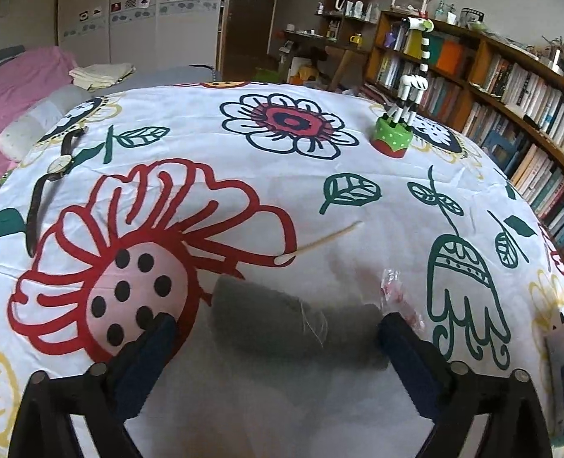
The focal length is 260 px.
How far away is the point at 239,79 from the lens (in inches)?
105.85

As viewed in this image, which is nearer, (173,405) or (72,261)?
(173,405)

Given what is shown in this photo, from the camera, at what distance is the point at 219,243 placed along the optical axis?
146mm

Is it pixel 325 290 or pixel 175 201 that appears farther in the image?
pixel 175 201

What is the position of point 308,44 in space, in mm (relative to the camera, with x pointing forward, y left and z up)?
(1531, -198, 1384)

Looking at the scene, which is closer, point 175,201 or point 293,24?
point 175,201

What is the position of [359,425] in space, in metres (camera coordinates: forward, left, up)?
(0.090, -0.037, -0.092)

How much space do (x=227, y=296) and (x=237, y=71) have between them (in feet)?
11.781

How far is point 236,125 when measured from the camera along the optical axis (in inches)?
9.55

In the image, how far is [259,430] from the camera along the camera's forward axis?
85 mm

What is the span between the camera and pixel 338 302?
0.133 m

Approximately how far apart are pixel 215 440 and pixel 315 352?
0.206 feet

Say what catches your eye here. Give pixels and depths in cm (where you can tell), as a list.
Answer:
- cotton swab [320, 242]: 15.8 cm
- grey rolled soft cloth [295, 331]: 10.6 cm
- crinkled clear wrapper [395, 294]
- flowered bedspread [237, 182]: 18.4 cm
- wristwatch [53, 176]

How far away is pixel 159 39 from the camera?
2.229m

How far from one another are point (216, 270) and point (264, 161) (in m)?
0.109

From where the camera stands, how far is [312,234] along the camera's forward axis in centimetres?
16.1

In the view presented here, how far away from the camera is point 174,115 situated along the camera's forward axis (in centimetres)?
24.8

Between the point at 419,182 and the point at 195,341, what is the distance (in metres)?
0.243
